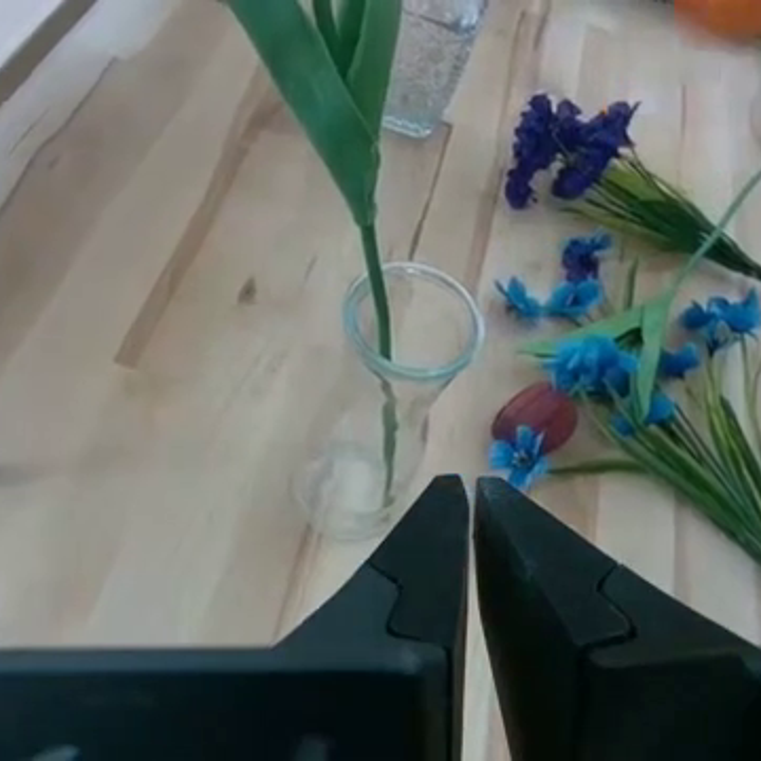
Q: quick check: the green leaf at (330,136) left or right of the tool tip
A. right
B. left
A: B. left
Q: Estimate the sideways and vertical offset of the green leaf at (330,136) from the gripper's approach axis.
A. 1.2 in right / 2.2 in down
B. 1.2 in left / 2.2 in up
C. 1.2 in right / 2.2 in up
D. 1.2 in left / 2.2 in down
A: B. 1.2 in left / 2.2 in up
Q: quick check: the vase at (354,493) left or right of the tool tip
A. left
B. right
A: A. left
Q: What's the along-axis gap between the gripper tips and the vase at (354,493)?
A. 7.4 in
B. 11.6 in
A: A. 7.4 in
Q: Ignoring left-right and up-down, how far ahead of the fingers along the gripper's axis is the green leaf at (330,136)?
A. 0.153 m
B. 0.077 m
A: B. 0.077 m
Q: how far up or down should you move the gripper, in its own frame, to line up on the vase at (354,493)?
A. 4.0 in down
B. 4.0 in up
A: A. 4.0 in down
